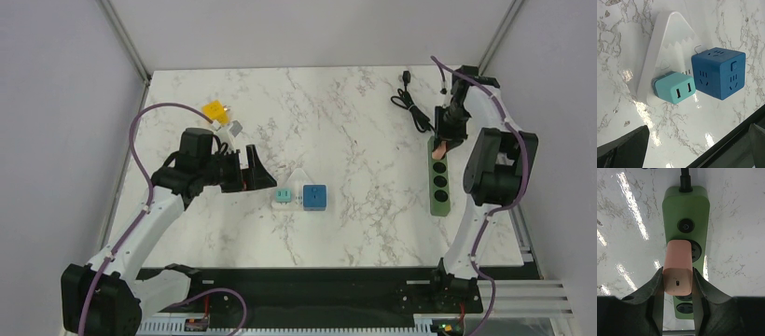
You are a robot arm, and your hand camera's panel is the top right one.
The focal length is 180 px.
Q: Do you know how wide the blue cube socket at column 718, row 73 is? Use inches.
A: 3.2 inches
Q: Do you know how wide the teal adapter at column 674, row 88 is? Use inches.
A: 2.2 inches
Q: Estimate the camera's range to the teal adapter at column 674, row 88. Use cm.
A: 21.0 centimeters
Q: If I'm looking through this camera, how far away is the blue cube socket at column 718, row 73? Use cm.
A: 24.0 centimeters
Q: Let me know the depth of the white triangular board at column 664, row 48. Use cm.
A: 23.4 centimeters
